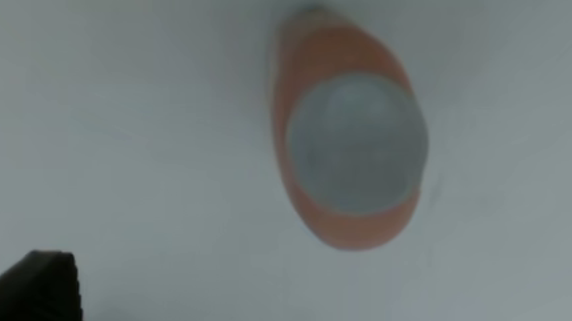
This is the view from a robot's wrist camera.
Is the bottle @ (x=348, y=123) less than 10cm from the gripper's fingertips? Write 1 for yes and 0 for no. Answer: 1
